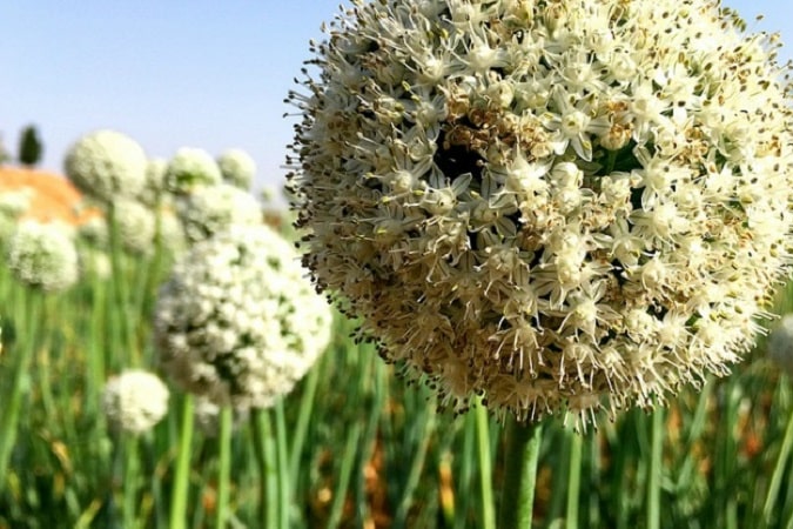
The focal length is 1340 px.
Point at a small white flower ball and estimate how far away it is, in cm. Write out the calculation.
Pixel: (241, 319)
Opposite edges: (217, 403), (264, 227)
Apparent size = sqrt((264 - 217)^2 + (403 - 227)^2) = 182 px
True size: about 6.6 cm
Distance = focal length * true size / apparent size = 1340 * 6.6 / 182 = 48.6 cm
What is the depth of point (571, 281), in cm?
35.5
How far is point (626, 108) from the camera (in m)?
0.363
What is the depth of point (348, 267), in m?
0.380
